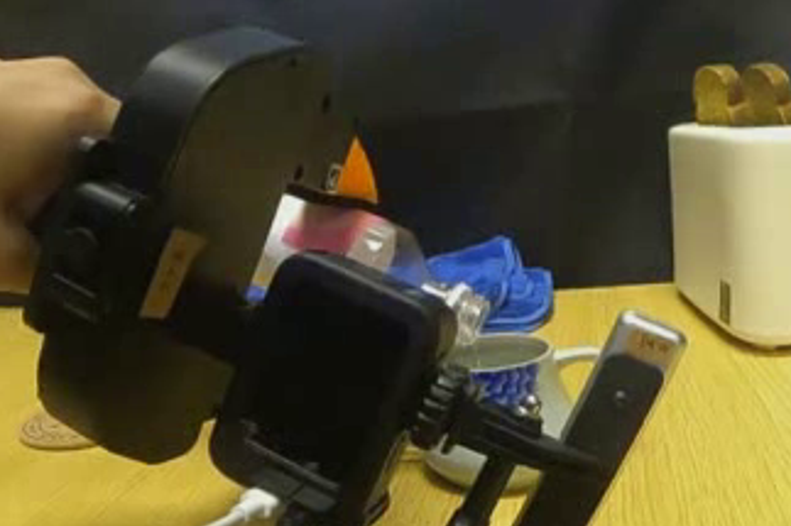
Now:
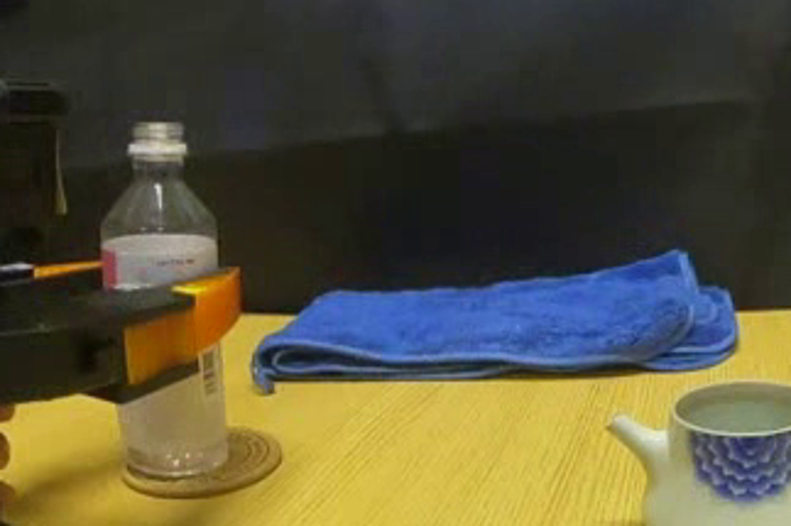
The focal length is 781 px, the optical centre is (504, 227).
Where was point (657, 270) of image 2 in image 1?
[484, 254]
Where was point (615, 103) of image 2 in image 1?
[441, 108]
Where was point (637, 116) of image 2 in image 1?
[460, 118]
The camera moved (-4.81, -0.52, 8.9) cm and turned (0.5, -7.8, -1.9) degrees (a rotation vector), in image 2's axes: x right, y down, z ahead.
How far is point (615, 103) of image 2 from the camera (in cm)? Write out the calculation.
Same point in image 1: (441, 108)
Lens distortion: too large to triangulate
Depth ≈ 63.2 cm
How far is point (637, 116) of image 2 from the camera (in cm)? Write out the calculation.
Same point in image 1: (460, 118)
Lens distortion: too large to triangulate
Depth ≈ 63.1 cm
